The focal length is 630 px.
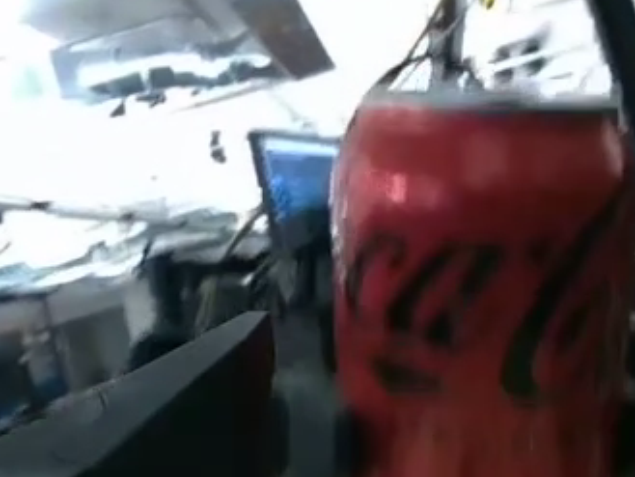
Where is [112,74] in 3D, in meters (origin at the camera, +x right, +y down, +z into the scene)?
(-1.176, -0.966, 3.896)

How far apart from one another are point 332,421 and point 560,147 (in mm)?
63

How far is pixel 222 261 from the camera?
1146 millimetres

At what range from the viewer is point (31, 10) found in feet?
11.02

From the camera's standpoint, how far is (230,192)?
15.232 ft

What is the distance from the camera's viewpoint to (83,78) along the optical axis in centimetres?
391.2

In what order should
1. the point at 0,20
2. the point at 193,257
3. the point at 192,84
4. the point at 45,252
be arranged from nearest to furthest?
1. the point at 193,257
2. the point at 0,20
3. the point at 192,84
4. the point at 45,252

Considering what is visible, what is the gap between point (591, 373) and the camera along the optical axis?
0.309 ft

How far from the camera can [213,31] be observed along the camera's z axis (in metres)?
3.60

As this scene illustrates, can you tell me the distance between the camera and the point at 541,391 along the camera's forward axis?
93 mm

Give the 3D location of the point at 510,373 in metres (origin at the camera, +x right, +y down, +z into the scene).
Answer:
(0.030, 0.021, 0.093)

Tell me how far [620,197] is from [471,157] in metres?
0.03

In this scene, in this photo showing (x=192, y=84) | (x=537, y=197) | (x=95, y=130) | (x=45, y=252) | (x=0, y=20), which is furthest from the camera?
(x=45, y=252)

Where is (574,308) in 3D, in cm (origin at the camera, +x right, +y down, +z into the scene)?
(3.9, 1.1, 9.0)

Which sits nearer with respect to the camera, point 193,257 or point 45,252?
point 193,257

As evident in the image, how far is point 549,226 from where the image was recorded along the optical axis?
88 mm

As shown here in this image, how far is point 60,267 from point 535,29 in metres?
3.70

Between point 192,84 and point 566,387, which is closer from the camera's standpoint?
point 566,387

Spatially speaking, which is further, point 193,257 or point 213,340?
point 193,257

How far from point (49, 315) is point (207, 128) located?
1731mm

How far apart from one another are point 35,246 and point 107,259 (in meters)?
0.49

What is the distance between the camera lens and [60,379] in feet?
15.44

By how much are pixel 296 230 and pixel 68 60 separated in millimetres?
3852
